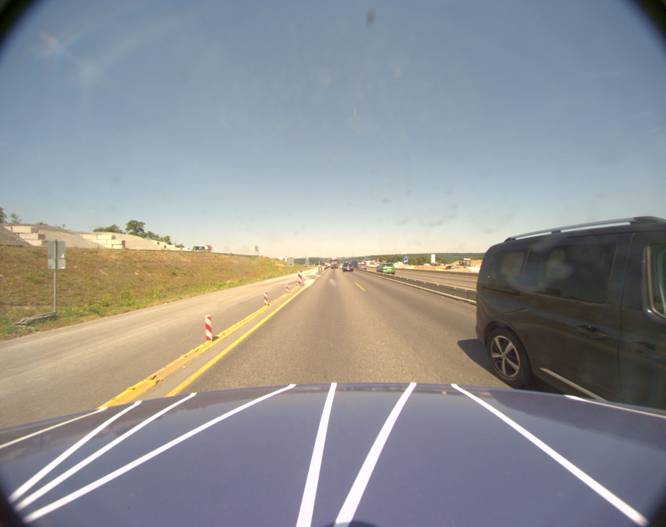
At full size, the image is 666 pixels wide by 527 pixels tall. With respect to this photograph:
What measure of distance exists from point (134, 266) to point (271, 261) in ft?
129

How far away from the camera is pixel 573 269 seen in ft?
7.99

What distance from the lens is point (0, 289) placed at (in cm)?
885

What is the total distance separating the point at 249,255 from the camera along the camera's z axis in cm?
4443

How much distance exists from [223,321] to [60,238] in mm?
32962

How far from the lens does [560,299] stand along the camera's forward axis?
7.29 ft

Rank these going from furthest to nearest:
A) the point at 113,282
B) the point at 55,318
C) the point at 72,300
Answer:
the point at 113,282 > the point at 72,300 > the point at 55,318

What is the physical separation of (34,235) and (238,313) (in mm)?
29178

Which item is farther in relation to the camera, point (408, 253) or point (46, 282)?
point (408, 253)

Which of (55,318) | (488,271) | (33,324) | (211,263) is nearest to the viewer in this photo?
(488,271)

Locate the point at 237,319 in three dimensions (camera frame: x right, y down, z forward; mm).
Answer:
(-3084, 1690, 7478)

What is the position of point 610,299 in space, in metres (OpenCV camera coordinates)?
(3.34, 0.40, 2.83)

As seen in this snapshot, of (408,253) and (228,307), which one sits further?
(408,253)

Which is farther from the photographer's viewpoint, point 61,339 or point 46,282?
point 46,282

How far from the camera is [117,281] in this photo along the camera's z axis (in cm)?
1350

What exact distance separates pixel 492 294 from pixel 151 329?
8.24 metres

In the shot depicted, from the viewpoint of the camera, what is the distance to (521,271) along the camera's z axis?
108 inches

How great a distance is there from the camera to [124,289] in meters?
13.2

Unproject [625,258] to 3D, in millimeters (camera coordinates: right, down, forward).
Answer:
(3185, -77, 2557)

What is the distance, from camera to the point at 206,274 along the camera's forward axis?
74.9 feet

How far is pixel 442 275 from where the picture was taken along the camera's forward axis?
25001 millimetres

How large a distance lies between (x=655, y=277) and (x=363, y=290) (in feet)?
39.2

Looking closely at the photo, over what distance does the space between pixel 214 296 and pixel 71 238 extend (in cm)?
2747
